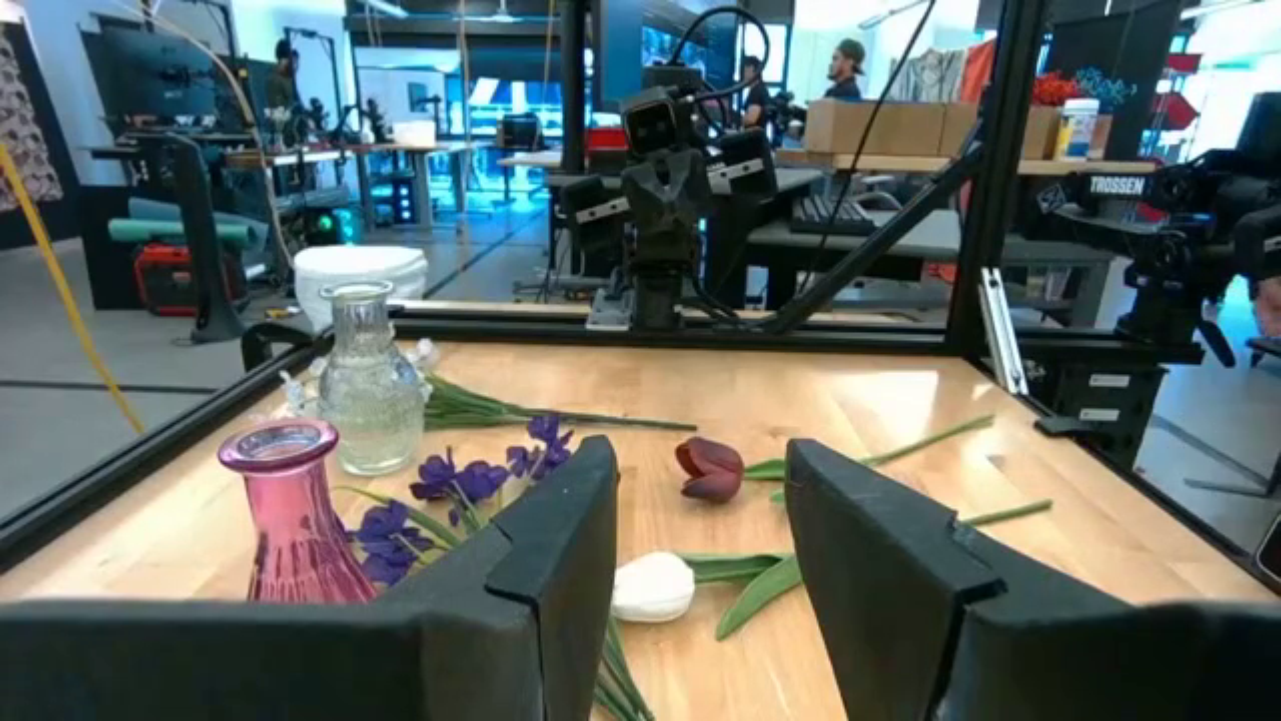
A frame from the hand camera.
Tell me how wide the dark red tulip at pixel (709, 459) is. I need it in cm. Answer in a sentence. I'd say 4 centimetres.
How far apart are the leaf at pixel (775, 581) and the pink vase at pixel (301, 517) in real space, point to point? I need it in cm. Tell me briefly. ~24 centimetres
